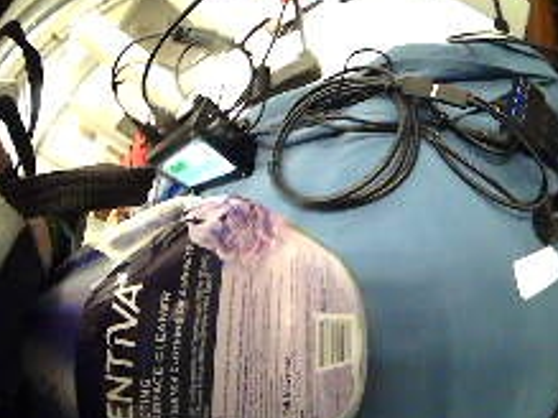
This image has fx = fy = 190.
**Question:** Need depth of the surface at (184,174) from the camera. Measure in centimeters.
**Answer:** ~24.1 centimeters

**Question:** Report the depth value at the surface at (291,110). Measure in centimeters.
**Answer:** ~21.0 centimeters

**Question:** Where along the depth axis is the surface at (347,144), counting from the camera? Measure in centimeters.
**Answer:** ~17.0 centimeters

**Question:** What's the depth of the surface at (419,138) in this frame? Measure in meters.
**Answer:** ~0.128 meters

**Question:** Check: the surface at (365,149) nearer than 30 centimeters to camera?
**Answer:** yes

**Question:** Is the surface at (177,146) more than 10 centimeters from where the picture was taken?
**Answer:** yes

